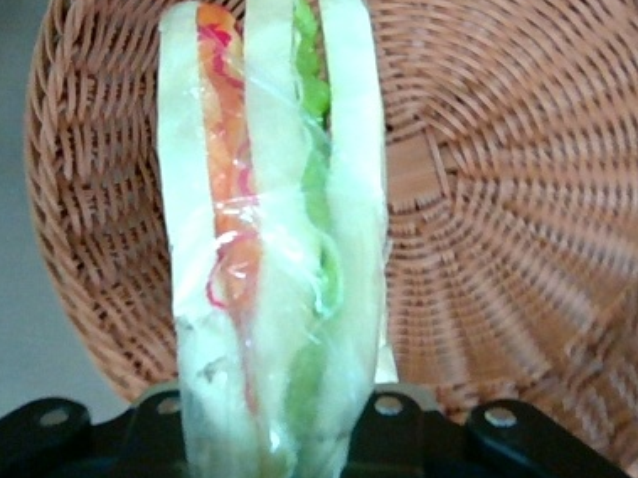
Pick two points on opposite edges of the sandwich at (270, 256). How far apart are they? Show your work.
Actual span ≈ 3.9 cm
Opposite edges: (172, 262), (384, 250)
Span in the image = sqrt((384 - 172)^2 + (262 - 250)^2) = 212 px
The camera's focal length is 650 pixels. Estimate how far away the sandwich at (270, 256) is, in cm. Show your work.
Depth = focal length * actual span / span in the image = 650 * 3.9 / 212 = 12.0 cm
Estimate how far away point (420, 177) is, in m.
0.270
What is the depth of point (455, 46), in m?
0.258
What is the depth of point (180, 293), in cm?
11.4
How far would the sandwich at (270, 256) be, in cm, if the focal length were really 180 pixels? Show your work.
Depth = focal length * actual span / span in the image = 180 * 3.9 / 212 = 3.3 cm
